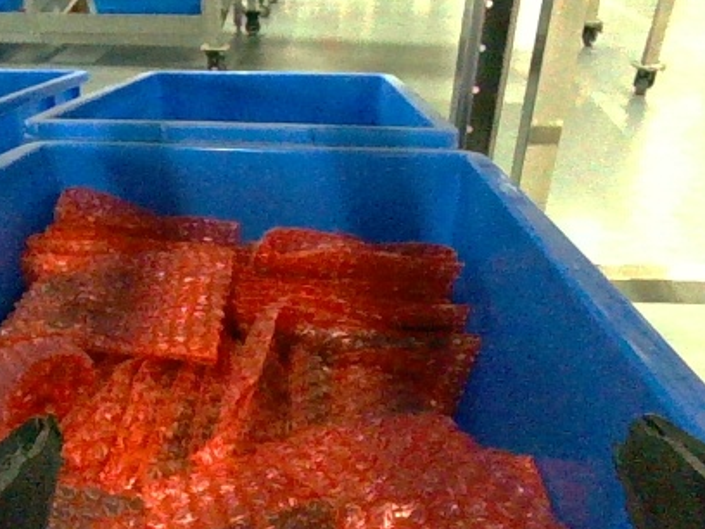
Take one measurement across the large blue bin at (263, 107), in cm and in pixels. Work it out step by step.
Actual size ≈ 34.8 cm
Edge pixels: (65, 104), (433, 111)
Size in the image = √((433 − 65)² + (111 − 104)²) = 368 px
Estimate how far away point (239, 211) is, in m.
0.538
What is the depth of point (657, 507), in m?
0.092
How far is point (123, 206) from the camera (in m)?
0.510
